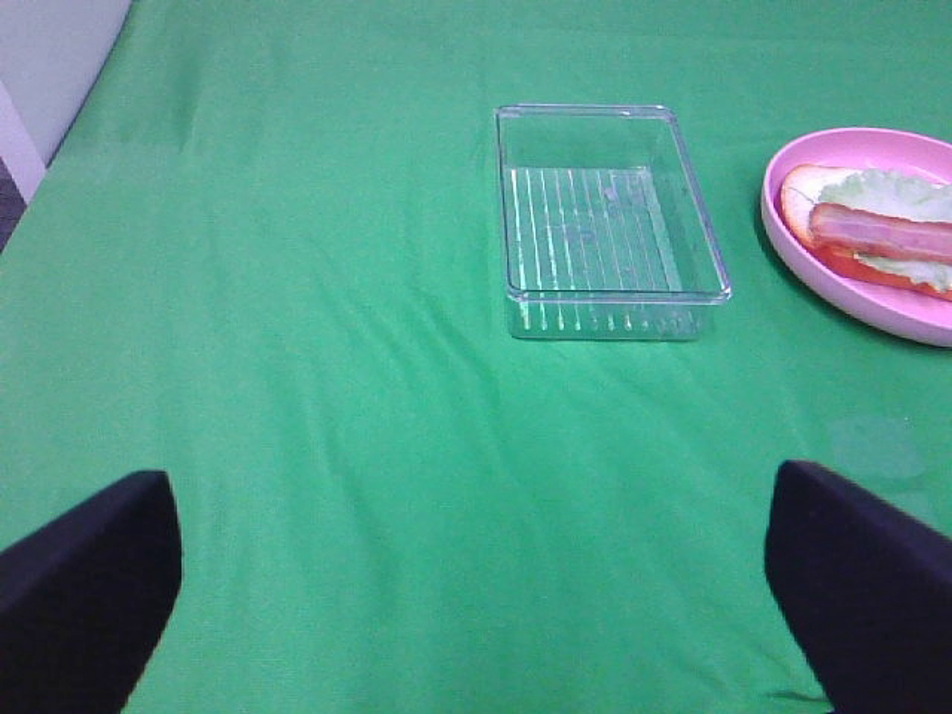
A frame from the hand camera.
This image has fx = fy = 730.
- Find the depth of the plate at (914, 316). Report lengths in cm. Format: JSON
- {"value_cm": 45.5}
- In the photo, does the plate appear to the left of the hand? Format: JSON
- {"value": false}
